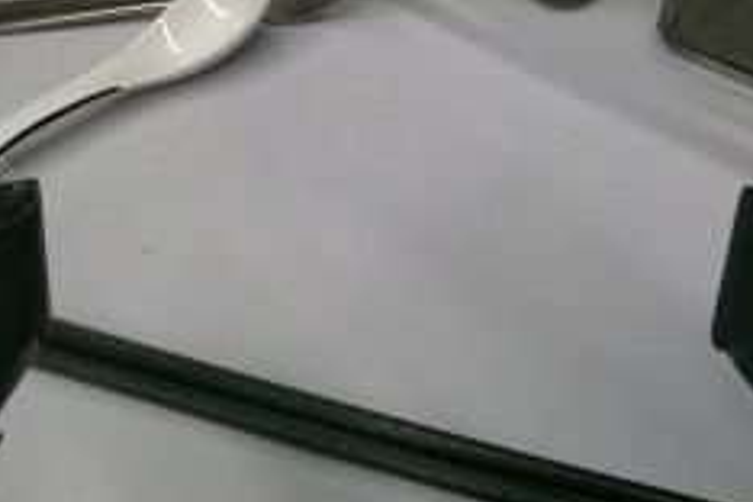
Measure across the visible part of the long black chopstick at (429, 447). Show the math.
Real span ≈ 1.1 cm
Edge pixels: (421, 481), (435, 428)
Span in pixels = √((435 − 421)² + (481 − 428)²) = 55 px
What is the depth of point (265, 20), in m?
0.259
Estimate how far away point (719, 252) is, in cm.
15.9
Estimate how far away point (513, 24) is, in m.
0.232
